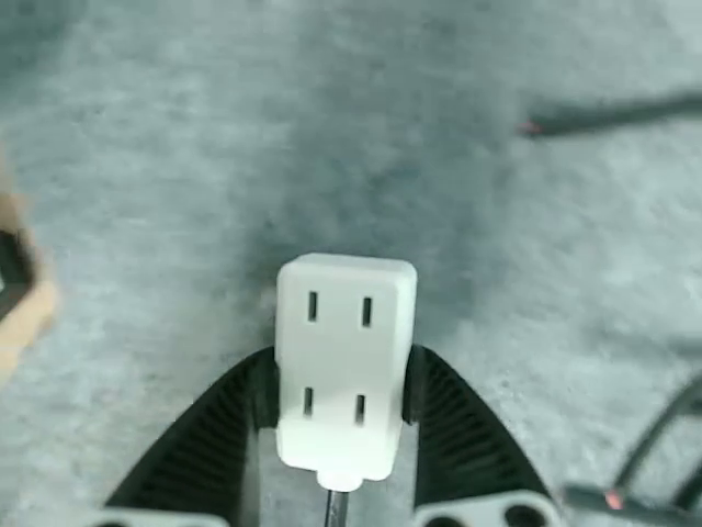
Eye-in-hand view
[request] Depth to the spot at (459, 459), please. In centimetres, please. Leave out the unit.
[reply] 8.7
[request] Which of these two is further from the camera: the spot at (257, 175), the spot at (657, 441)?
[reply] spot at (657, 441)
[request] How far away does the spot at (197, 344) sit from the point where this was shot? In centimetres, please. Leave out the unit.
[reply] 12.0
[request] Checking: how far is the spot at (32, 435) from my camera right now? In centimetres, please. Leave out the unit.
[reply] 12.0
